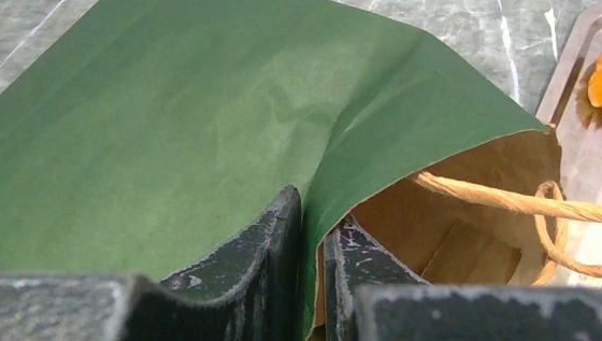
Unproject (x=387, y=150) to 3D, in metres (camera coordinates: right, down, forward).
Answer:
(0.024, -0.006, 0.128)

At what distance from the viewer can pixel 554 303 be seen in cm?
3.4

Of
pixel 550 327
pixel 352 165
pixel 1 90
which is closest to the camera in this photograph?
pixel 550 327

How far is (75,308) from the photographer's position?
0.035 m

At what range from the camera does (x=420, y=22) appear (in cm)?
37.6

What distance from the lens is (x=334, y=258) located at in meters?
0.090

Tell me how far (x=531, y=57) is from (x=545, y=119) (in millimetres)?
60

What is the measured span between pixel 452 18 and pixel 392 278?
1.143 ft

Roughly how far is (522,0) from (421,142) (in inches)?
12.76

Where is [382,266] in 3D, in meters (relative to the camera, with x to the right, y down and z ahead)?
(0.015, 0.017, 0.084)

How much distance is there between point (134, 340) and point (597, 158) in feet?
1.223

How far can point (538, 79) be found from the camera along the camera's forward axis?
35.1 cm

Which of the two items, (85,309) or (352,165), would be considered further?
(352,165)

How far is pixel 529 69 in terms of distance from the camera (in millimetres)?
354

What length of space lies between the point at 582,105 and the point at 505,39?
79 millimetres

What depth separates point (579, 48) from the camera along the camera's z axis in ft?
1.138

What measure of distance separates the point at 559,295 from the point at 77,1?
459mm

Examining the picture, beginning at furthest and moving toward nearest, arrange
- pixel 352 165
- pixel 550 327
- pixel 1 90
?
1. pixel 1 90
2. pixel 352 165
3. pixel 550 327

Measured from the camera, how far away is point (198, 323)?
0.143 ft

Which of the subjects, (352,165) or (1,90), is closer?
(352,165)

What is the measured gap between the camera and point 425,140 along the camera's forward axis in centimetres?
12.6

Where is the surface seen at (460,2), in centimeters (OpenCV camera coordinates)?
(13.6, -14.3, 37.9)

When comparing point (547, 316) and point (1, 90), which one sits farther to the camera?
point (1, 90)
